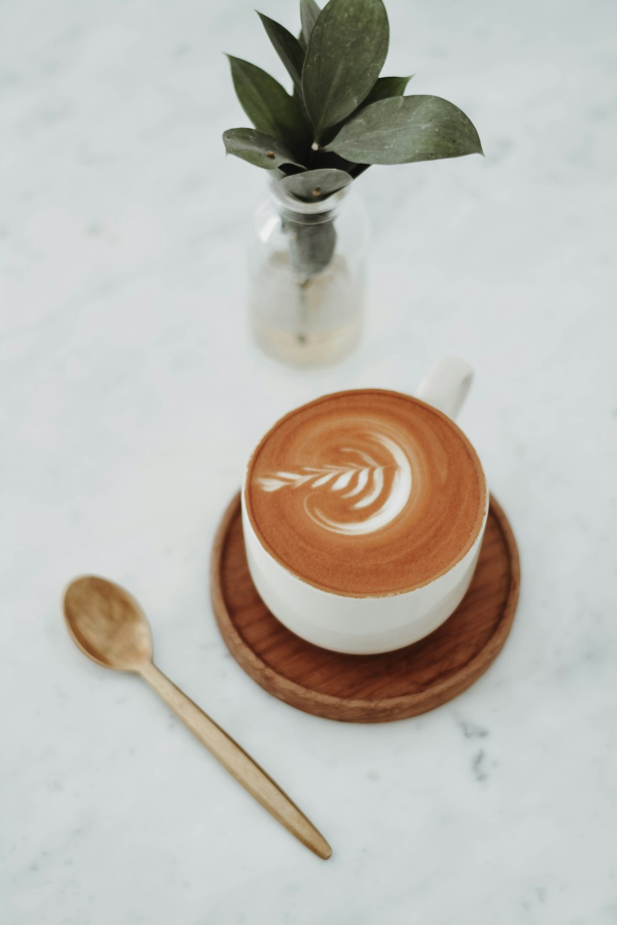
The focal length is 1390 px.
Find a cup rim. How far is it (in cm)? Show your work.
Pixel: (355, 594)
Edges: (242, 486), (487, 512)
Span in pixels = sqrt((487 - 242)^2 + (512 - 486)^2) = 246 px
Real span: about 9.5 cm
Distance from the camera = focal length * real span / span in pixels = 1390 * 9.5 / 246 = 53.7 cm
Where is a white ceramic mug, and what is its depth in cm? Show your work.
Pixel: (370, 610)
Edges: (320, 643), (470, 368)
Span in pixels = sqrt((470 - 320)^2 + (643 - 368)^2) = 313 px
Real span: about 12.2 cm
Distance from the camera = focal length * real span / span in pixels = 1390 * 12.2 / 313 = 54.2 cm
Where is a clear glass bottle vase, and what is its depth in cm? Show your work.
Pixel: (308, 275)
Edges: (305, 364), (311, 201)
Span in pixels = sqrt((311 - 305)^2 + (364 - 201)^2) = 163 px
Real span: about 7.6 cm
Distance from the camera = focal length * real span / span in pixels = 1390 * 7.6 / 163 = 64.8 cm
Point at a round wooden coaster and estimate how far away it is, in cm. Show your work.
Pixel: (365, 674)
Edges: (224, 638), (507, 633)
Span in pixels = sqrt((507 - 224)^2 + (638 - 633)^2) = 283 px
Real span: about 11.7 cm
Distance from the camera = focal length * real span / span in pixels = 1390 * 11.7 / 283 = 57.5 cm
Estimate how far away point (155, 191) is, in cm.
73.9
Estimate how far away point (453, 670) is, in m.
0.57
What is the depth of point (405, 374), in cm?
68.0
